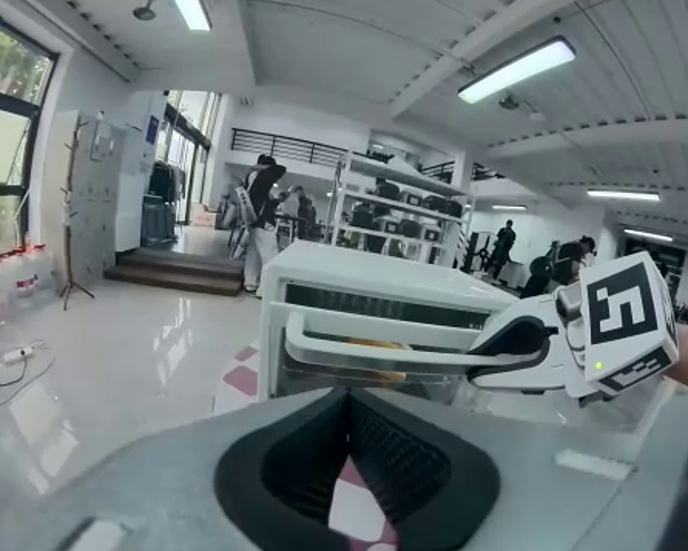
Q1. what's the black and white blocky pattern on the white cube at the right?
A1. it looks like a fiducial marker, the kind used for tracking.

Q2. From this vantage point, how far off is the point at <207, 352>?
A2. 1.53 m or so.

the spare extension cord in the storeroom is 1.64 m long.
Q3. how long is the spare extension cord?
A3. 1.64 m

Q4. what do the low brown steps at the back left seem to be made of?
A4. they look like they're made of wood.

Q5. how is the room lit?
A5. it's bright, with daylight from the windows and long lights on the ceiling.

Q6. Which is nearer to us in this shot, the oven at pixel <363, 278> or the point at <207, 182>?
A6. The oven at pixel <363, 278>, I think.

